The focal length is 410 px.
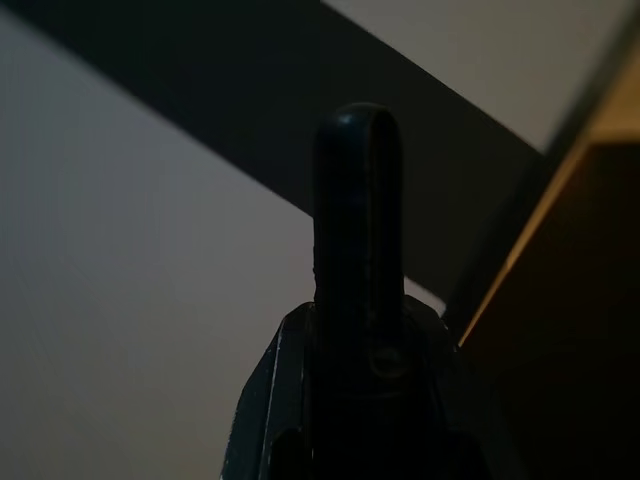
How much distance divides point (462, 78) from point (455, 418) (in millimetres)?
408

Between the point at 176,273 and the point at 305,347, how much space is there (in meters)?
0.343

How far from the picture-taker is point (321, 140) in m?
0.069

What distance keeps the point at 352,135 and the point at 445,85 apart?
38.4 cm

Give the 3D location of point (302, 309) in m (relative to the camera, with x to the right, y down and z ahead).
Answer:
(-0.004, 0.017, 0.088)

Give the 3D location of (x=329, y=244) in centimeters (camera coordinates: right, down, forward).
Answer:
(0.2, 0.2, 6.9)

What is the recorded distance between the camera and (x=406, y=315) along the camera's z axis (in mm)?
82

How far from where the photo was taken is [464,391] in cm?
6.5

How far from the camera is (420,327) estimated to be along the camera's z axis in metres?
0.078

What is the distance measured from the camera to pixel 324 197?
0.070 metres

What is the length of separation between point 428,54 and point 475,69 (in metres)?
0.049

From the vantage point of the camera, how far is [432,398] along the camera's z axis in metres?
0.066

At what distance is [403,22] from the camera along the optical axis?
0.403m

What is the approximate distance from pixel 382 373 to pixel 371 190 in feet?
0.106

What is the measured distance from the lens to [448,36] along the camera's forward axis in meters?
0.401

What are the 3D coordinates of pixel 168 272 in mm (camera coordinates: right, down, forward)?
(-145, 39, 390)

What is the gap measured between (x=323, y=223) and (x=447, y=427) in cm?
3.7

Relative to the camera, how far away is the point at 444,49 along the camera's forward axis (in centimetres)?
40.3
